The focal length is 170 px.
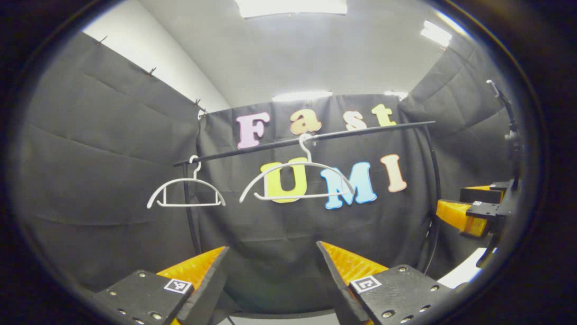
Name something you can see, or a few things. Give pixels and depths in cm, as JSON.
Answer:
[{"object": "black rail", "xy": [284, 143], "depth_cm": 53.0}]

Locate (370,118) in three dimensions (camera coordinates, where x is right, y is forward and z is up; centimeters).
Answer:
(65.7, 120.0, 39.1)

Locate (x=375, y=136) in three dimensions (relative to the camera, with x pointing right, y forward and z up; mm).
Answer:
(643, 1119, 213)

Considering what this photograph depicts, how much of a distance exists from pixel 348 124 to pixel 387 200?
27.01 inches

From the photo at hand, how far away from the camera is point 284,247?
0.95 m

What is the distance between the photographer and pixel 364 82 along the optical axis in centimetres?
266.2

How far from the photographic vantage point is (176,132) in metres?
1.09

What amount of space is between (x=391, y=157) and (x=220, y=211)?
124.6 centimetres

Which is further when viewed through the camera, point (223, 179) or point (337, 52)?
point (337, 52)

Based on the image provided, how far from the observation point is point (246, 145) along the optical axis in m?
1.34

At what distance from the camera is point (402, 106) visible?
1108mm

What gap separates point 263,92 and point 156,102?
273.9 cm

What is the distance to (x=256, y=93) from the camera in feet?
10.97

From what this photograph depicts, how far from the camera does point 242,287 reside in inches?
32.67

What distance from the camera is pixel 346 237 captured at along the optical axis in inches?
37.75

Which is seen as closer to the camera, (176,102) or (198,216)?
(198,216)

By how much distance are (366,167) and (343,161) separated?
0.568 ft

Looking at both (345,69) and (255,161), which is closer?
(255,161)
